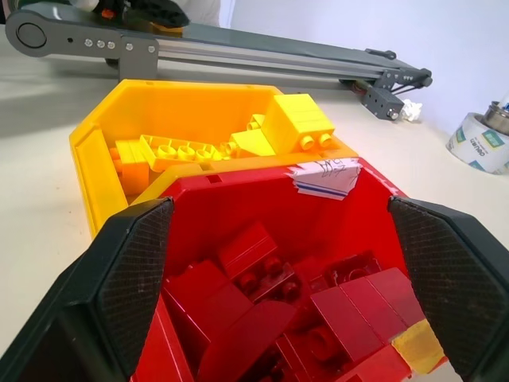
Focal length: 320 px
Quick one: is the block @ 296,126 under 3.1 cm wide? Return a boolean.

false

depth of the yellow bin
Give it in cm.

24.5 cm

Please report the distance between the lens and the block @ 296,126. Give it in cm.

20.9 cm

